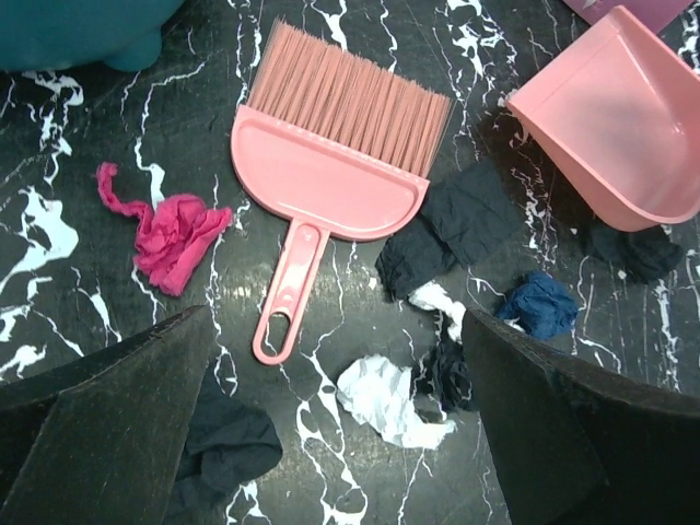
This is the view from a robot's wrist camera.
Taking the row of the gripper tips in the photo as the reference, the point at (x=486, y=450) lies below it.
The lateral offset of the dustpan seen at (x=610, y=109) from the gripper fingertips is 19.1 centimetres right.
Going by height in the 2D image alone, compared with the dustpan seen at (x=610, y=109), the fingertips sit lower.
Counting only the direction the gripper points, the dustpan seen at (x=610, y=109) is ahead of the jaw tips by 19.4 centimetres.
